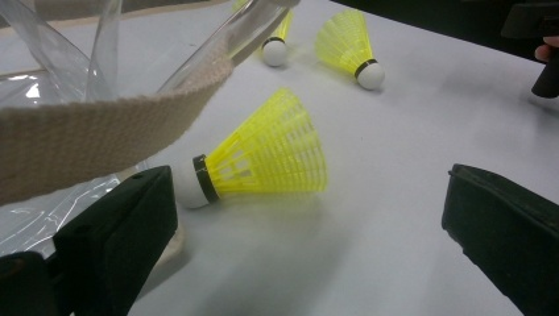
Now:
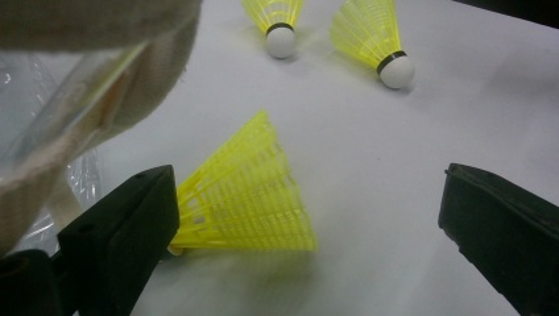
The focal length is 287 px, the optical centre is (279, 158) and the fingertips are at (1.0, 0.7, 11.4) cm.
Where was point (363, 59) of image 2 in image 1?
[343, 67]
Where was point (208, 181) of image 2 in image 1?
[247, 136]
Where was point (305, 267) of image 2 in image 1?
[315, 209]
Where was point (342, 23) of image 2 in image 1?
[325, 37]
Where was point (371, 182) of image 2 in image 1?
[358, 154]
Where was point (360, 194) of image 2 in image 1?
[351, 161]
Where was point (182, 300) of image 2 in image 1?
[223, 233]
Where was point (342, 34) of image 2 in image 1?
[325, 47]
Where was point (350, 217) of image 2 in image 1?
[344, 176]
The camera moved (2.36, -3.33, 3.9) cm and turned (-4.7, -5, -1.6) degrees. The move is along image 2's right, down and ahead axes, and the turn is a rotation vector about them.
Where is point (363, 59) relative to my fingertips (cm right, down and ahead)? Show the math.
In image 1: (343, 67)
Lens distortion: small
Without the rotation = (343, 67) rotated by (4.7, 5, 1.6) degrees = (375, 40)
Disparity in y = 40 − 59 = -19 px
Pixels from centre = 40 − 158 = -118 px
Depth = (focal length × move down − pixels from centre × move ahead) ÷ disparity = (287 × (-3.33) − (-118) × 3.9) ÷ (-19) = (-955.71 − (-460.2)) ÷ (-19) = -495.51 ÷ (-19) = 26.1 cm
Right of the camera = (x − centre x) × depth ÷ focal length = (363 − 279) × 26.1 ÷ 287 = 7.6 cm
Down from the camera = (y − centre y) × depth ÷ focal length = (59 − 158) × 26.1 ÷ 287 = -9.0 cm
Offset = (right, down, depth) − fingertips = (7.6, -9.0, 26.1) − (1.0, 0.7, 11.4) = (6.6, -9.7, 14.7) cm
Between the fingers? no
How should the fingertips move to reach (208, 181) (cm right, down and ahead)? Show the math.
In image 1: (247, 136)
Lens distortion: small
Without the rotation = (247, 136) rotated by (4.7, 5, 1.6) degrees = (273, 112)
Disparity in y = 112 − 181 = -69 px
Pixels from centre = 112 − 158 = -46 px
Depth = (focal length × move down − pixels from centre × move ahead) ÷ disparity = (287 × (-3.33) − (-46) × 3.9) ÷ (-69) = (-955.71 − (-179.4)) ÷ (-69) = -776.31 ÷ (-69) = 11.3 cm
Right of the camera = (x − centre x) × depth ÷ focal length = (208 − 279) × 11.3 ÷ 287 = -2.8 cm
Down from the camera = (y − centre y) × depth ÷ focal length = (181 − 158) × 11.3 ÷ 287 = 0.9 cm
Offset = (right, down, depth) − fingertips = (-2.8, 0.9, 11.3) − (1.0, 0.7, 11.4) = (-3.8, 0.2, -0.1) cm
Between the fingers? maybe
